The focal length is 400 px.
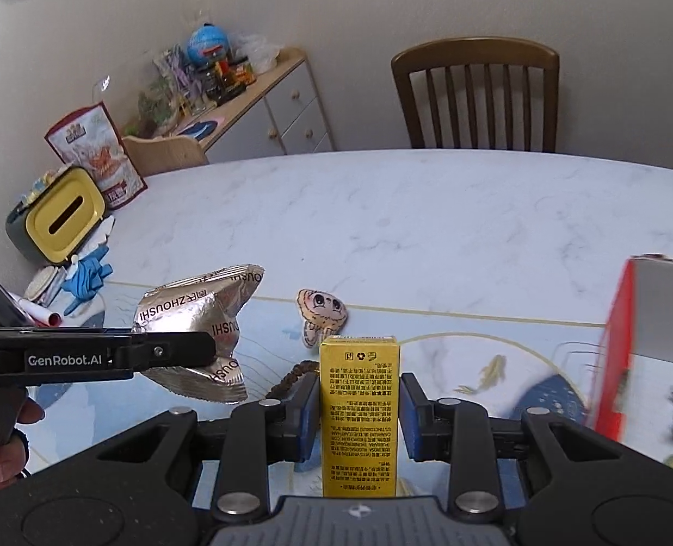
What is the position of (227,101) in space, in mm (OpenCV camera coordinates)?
(-293, -454, 987)

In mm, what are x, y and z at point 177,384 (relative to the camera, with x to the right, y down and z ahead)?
(-95, 65, 223)

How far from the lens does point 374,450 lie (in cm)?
12.9

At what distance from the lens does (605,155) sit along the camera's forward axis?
1056 millimetres

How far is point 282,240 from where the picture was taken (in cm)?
52.8

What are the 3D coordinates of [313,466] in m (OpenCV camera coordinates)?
(-0.021, 0.157, 0.304)

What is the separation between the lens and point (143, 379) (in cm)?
42.2

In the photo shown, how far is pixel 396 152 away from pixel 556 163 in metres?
0.242

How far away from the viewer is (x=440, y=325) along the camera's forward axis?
0.368m

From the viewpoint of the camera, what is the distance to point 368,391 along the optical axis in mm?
133

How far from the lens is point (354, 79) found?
3.888ft

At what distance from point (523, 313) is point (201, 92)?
1056mm

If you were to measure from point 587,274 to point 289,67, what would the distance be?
103.5 cm

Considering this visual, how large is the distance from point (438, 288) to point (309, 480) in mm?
222

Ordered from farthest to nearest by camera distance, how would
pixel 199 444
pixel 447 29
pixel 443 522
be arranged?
pixel 447 29 > pixel 199 444 > pixel 443 522

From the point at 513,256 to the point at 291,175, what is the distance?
0.382 metres

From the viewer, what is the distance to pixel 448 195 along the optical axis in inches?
19.66

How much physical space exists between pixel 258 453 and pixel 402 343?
1.003 feet

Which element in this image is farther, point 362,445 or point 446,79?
point 446,79

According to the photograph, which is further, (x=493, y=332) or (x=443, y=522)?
(x=493, y=332)

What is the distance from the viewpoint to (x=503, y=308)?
14.18 inches

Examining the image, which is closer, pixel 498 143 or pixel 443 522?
pixel 443 522

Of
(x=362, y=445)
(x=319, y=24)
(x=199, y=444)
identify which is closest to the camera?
(x=199, y=444)
